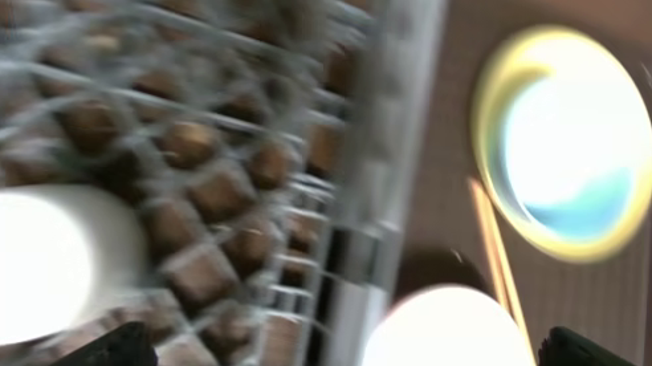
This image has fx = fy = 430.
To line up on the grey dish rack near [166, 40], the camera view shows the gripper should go up.
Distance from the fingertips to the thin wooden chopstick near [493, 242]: 0.272 m.
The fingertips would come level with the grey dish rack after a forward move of 0.215 m.
